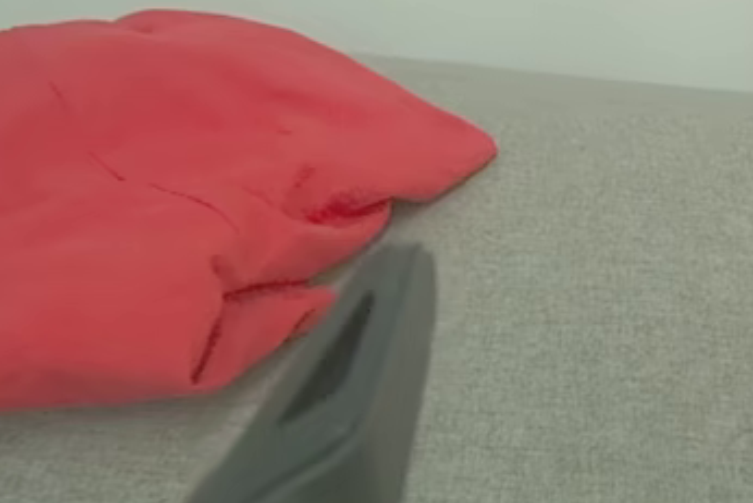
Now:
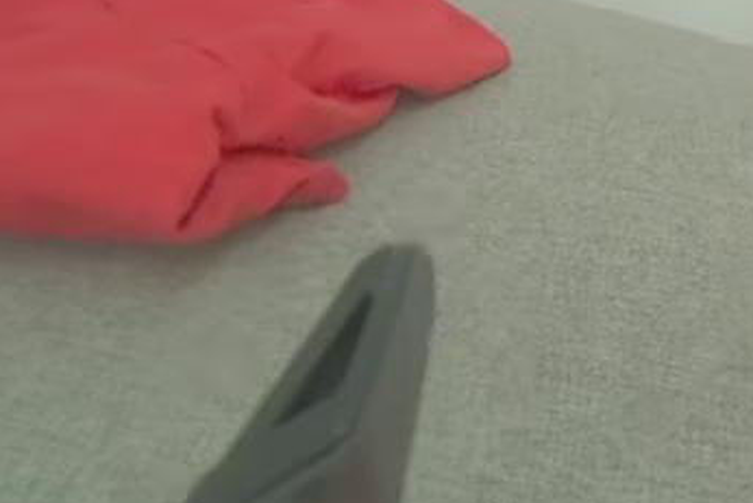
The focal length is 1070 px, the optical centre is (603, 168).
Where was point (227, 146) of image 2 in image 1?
[229, 291]
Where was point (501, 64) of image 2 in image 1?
[488, 156]
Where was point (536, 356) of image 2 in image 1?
[555, 449]
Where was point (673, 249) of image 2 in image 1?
[677, 318]
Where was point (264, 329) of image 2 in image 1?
hidden
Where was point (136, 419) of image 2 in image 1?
out of view
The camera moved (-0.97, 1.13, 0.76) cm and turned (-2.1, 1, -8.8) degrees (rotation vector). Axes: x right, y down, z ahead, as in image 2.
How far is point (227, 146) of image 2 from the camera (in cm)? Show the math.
Same point in image 1: (229, 291)
Lens distortion: small
With the camera's turn undone = (229, 291) rotated by (2.1, -1, 8.8) degrees = (197, 192)
Disparity in y = 192 - 146 = 46 px
Pixels from centre = 192 - 168 = 24 px
Depth = (focal length * move down - pixels from centre * move ahead) / disparity = (1070 * 1.13 - 24 * 0.76) / 46 = (1209.1 - 18.24) / 46 = 1190.86 / 46 = 25.9 cm
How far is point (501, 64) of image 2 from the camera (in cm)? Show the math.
Same point in image 1: (488, 156)
Lens distortion: small
With the camera's turn undone = (488, 156) rotated by (2.1, -1, 8.8) degrees = (475, 98)
Disparity in y = 98 - 64 = 34 px
Pixels from centre = 98 - 168 = -70 px
Depth = (focal length * move down - pixels from centre * move ahead) / disparity = (1070 * 1.13 - (-70) * 0.76) / 34 = (1209.1 - (-53.2)) / 34 = 1262.3 / 34 = 37.1 cm
